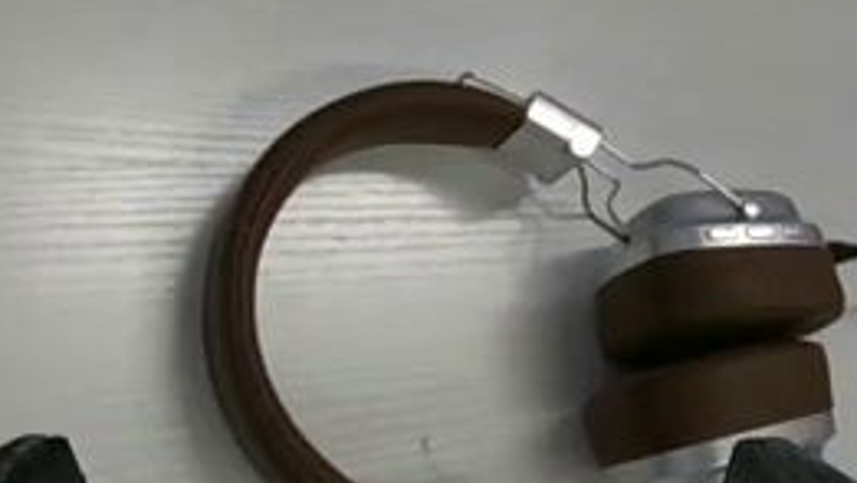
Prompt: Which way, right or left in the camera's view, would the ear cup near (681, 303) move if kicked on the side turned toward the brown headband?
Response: right

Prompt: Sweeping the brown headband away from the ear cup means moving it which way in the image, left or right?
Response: left

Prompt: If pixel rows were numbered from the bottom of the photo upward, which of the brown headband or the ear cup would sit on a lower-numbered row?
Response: the ear cup

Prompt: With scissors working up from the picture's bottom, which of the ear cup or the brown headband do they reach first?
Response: the ear cup

